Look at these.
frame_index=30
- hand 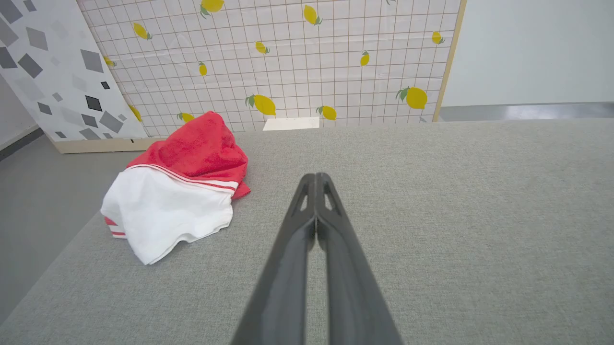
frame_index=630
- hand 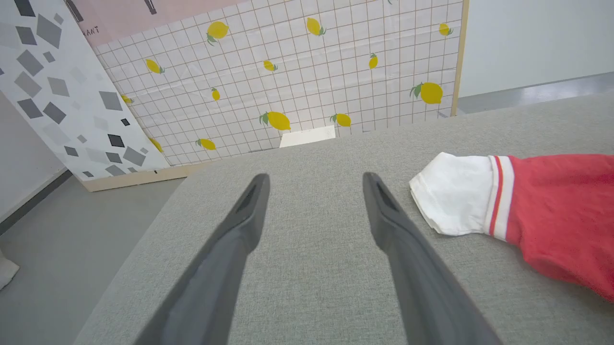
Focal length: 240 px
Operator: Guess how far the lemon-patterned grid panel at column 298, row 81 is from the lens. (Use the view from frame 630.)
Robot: 34.0 inches
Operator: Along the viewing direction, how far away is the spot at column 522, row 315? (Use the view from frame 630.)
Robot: 6.3 inches
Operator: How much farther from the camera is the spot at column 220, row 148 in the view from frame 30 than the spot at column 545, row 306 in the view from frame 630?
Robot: 5.1 inches
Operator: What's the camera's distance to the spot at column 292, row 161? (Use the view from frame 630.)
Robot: 15.8 inches
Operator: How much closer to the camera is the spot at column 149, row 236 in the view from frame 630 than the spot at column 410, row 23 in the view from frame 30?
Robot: 15.7 inches
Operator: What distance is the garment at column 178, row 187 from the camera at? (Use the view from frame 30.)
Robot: 10.2 inches
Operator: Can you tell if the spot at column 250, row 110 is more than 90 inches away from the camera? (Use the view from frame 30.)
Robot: no
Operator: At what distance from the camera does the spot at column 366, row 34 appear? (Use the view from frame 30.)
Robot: 30.6 inches
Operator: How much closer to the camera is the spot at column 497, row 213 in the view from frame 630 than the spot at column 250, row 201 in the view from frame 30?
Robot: 3.3 inches
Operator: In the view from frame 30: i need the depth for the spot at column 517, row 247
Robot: 8.4 inches
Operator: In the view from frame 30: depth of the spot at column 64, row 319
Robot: 8.0 inches
